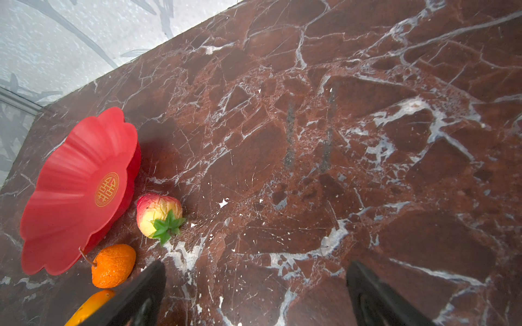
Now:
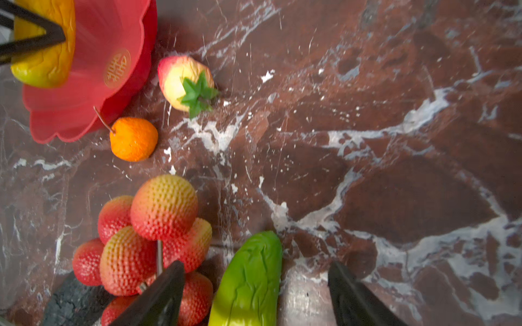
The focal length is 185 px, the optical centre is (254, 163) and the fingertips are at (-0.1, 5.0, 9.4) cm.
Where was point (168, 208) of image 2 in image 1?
out of view
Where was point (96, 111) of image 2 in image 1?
[80, 250]
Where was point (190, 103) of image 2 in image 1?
[160, 235]
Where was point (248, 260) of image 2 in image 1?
out of view
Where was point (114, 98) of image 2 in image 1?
[99, 231]
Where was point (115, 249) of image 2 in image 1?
out of view
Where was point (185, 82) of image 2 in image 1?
[155, 222]
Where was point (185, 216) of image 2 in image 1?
out of view
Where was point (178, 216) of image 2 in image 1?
out of view
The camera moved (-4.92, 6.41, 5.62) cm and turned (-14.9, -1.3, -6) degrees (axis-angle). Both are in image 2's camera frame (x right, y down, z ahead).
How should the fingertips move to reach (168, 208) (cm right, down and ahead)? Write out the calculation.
Match in image 1: out of view, so can't triangulate
Depth by eye ≈ 11.8 cm
Right of the camera ≈ -5.5 cm
Down from the camera ≈ 2.7 cm
From the fingertips = (right, down, depth) - fingertips = (-5.5, 2.7, 11.8) - (-0.1, 5.0, 9.4) = (-5.4, -2.3, 2.4) cm
If I closed now, would that point be between the fingertips? no
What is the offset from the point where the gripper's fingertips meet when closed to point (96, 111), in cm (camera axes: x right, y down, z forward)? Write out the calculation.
Match in image 1: (80, 250)
Lens distortion: small, but non-square pixels can throw off triangulation
Depth by eye ≈ 18.9 cm
Right of the camera ≈ -16.2 cm
Down from the camera ≈ -5.1 cm
From the fingertips = (right, down, depth) - fingertips = (-16.2, -5.1, 18.9) - (-0.1, 5.0, 9.4) = (-16.1, -10.1, 9.5) cm
If I closed now, would that point be between the fingertips? no
